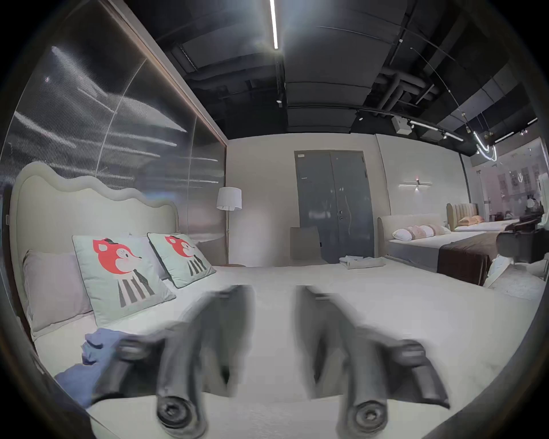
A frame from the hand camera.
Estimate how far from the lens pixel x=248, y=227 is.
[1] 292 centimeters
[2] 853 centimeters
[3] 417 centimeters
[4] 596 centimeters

1

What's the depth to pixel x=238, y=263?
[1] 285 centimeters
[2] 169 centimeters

1

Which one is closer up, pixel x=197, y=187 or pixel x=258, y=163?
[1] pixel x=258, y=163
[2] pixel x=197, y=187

2

